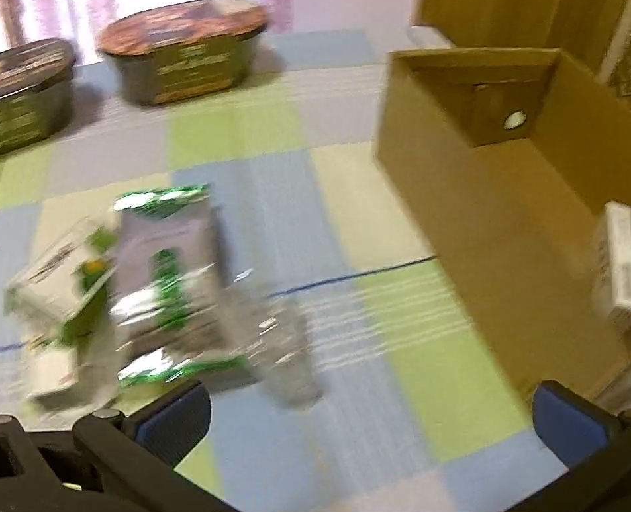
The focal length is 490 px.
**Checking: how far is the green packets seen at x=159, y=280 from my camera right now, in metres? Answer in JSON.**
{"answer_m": 0.321}

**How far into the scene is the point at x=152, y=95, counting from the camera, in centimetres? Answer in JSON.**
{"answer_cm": 54.6}

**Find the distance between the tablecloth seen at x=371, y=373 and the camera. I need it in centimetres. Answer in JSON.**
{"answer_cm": 35.8}

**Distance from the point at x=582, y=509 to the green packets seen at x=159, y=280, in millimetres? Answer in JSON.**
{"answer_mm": 301}

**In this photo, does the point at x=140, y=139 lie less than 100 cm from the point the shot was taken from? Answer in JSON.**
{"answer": true}

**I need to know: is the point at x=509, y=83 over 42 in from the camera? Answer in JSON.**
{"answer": false}

